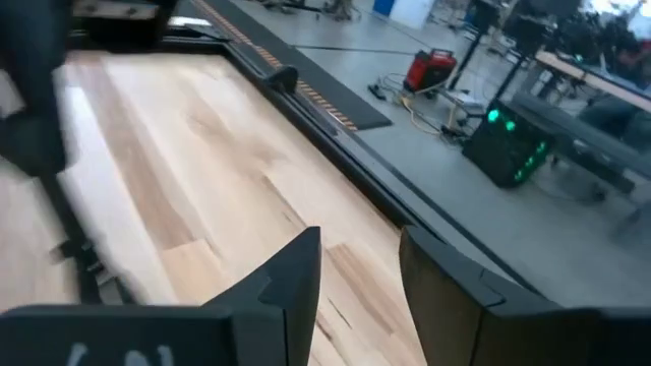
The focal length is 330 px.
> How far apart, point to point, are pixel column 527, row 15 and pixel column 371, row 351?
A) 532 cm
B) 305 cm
B)
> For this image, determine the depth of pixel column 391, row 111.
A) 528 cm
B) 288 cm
B)
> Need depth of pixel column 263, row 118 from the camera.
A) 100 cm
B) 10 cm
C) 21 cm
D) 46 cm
D)
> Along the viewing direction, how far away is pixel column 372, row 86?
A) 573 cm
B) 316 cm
B)
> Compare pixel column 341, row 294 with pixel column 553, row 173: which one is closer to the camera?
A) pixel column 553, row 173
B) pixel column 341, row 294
B)
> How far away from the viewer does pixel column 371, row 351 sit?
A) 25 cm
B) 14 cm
A)
